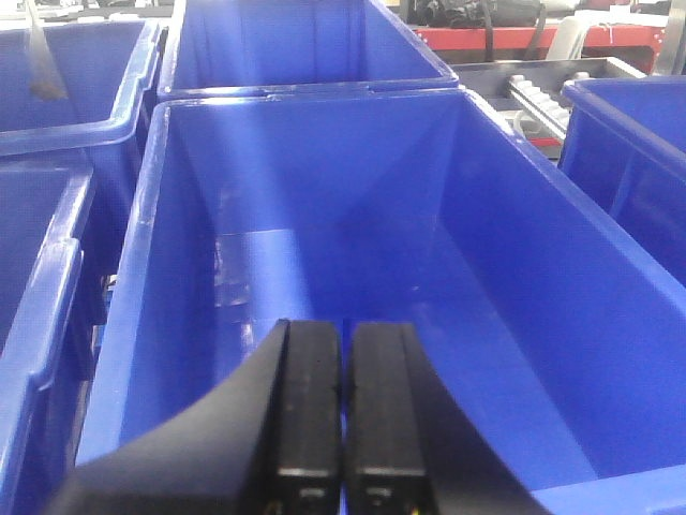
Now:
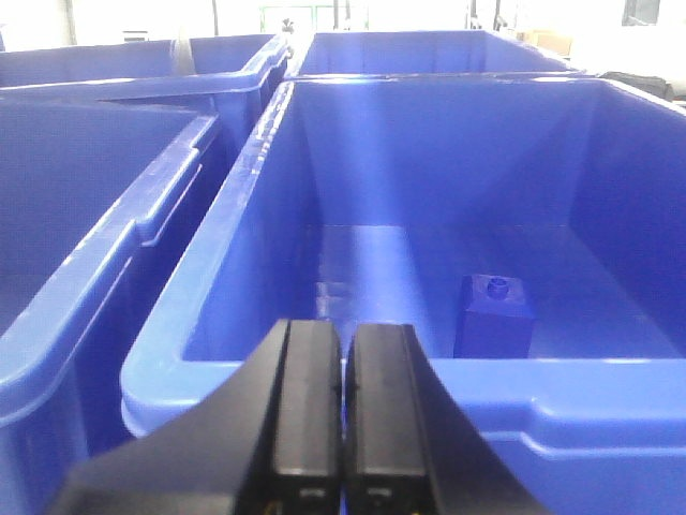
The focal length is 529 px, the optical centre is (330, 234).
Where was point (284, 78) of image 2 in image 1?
[159, 97]
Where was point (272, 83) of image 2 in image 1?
[147, 107]
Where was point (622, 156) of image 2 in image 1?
[479, 169]
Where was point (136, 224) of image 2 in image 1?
[30, 376]
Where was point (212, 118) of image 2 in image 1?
[87, 178]
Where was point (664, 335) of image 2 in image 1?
[511, 332]
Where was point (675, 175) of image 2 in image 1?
[519, 201]
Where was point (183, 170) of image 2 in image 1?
[67, 275]
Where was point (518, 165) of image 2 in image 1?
[393, 169]
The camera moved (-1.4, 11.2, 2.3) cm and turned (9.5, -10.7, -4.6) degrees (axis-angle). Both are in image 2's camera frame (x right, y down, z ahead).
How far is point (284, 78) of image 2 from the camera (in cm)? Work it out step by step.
Match in image 1: (159, 97)
Lens distortion: small
Without the rotation = (159, 97) rotated by (-9.5, 10.7, 4.6) degrees = (274, 183)
Disparity in y = 183 - 78 = 105 px
Pixels from centre = 183 - 234 = -51 px
Depth = (focal length * move down - pixels from centre * move ahead) / disparity = (529 * 11.2 - (-51) * 2.3) / 105 = (5924.8 - (-117.3)) / 105 = 6042.1 / 105 = 57.5 cm
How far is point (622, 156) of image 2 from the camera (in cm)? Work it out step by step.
Match in image 1: (479, 169)
Lens distortion: small
Without the rotation = (479, 169) rotated by (-9.5, 10.7, 4.6) degrees = (594, 273)
Disparity in y = 273 - 156 = 117 px
Pixels from centre = 273 - 234 = 39 px
Depth = (focal length * move down - pixels from centre * move ahead) / disparity = (529 * 11.2 - 39 * 2.3) / 117 = (5924.8 - 89.7) / 117 = 5835.1 / 117 = 49.9 cm
